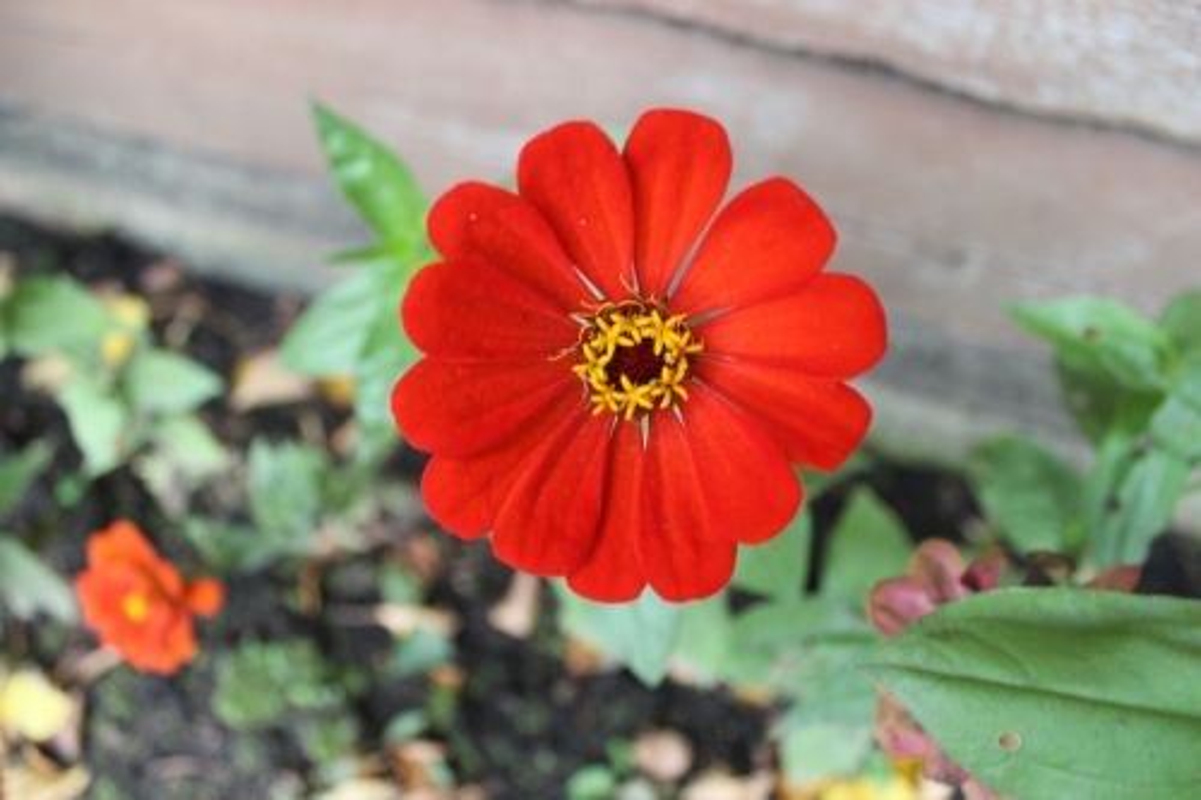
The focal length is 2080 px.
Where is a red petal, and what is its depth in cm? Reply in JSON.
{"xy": [680, 520], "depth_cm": 31.7}
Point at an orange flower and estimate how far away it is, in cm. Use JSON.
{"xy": [142, 599], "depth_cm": 43.2}
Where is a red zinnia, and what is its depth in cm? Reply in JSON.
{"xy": [632, 361], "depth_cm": 32.4}
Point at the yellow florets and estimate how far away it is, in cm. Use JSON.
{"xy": [635, 359], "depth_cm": 32.4}
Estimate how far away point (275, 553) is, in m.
0.500
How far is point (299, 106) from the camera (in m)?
0.471
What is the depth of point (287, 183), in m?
0.505
